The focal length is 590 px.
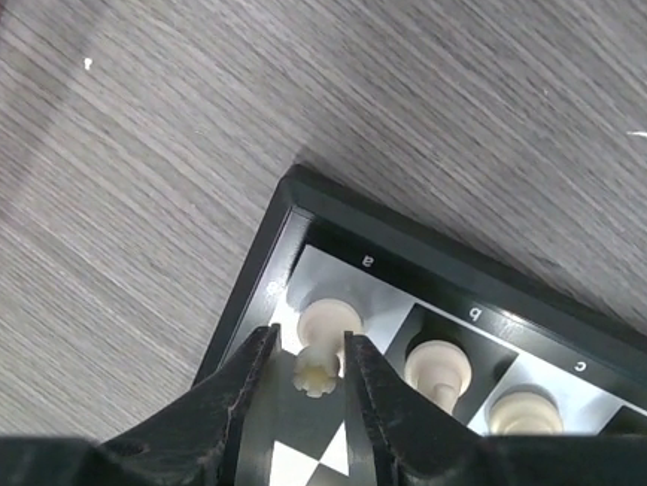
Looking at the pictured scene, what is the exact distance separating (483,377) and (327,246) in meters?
0.056

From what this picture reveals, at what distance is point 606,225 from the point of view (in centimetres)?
15.6

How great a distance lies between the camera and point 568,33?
0.142 meters

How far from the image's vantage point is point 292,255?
15.6cm

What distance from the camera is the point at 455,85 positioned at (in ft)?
0.493

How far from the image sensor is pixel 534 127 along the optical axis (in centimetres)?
15.1

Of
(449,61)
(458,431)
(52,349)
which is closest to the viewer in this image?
(458,431)

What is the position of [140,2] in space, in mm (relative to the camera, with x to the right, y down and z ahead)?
(-48, -64, 157)

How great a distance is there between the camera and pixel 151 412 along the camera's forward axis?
0.203 m

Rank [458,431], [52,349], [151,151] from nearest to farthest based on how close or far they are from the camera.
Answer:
1. [458,431]
2. [151,151]
3. [52,349]

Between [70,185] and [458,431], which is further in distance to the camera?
[70,185]

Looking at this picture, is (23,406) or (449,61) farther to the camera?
(23,406)

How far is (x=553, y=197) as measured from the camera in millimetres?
156

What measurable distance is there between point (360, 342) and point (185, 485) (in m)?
0.077

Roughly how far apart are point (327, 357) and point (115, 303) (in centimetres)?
8.3

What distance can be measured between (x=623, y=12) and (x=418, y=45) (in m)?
0.048

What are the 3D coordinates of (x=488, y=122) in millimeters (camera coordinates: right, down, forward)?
(42, -31, 152)

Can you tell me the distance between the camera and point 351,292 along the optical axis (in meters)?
0.157

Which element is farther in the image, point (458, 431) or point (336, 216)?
point (336, 216)

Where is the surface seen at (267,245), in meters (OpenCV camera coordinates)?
(-0.015, 0.001, 0.157)

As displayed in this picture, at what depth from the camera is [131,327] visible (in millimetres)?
192

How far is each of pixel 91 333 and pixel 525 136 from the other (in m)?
0.149
